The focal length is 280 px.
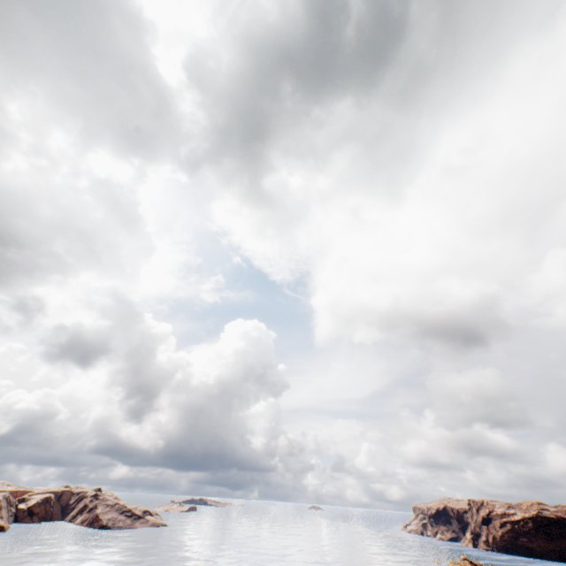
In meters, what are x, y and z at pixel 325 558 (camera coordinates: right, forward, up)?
(11.09, 74.69, -72.70)

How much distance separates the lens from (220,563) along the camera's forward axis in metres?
63.1

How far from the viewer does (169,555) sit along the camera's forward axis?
66688 mm

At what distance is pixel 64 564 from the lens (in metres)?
54.9

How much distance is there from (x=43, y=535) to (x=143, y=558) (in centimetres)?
4102

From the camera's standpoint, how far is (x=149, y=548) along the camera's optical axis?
238 ft

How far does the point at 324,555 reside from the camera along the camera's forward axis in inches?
3068

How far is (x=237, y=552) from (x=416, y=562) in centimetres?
4869

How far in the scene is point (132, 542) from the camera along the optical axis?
256ft

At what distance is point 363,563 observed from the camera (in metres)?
71.9

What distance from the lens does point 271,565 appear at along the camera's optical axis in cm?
6425

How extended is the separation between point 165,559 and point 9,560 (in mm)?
29549

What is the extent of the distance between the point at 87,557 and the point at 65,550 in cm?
973

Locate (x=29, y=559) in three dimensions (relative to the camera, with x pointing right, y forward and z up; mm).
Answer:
(-50893, 56844, -55511)

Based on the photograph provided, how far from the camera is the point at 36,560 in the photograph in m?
56.5

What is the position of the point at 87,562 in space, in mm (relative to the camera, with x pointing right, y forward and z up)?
(-39298, 57031, -56407)
